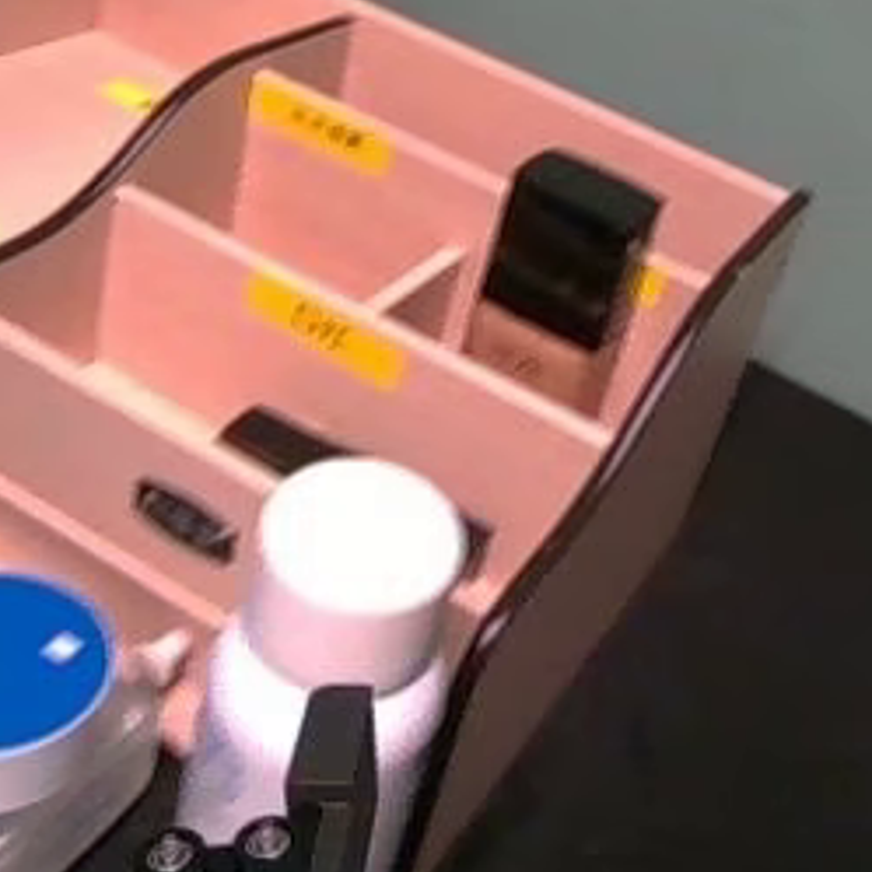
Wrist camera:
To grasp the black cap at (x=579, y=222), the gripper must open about 3.9 cm.
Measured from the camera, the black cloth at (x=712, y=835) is 38.1 cm away.
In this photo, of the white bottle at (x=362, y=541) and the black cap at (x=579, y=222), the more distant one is the black cap.
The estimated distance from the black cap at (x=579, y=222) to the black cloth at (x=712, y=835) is 17.4 cm.
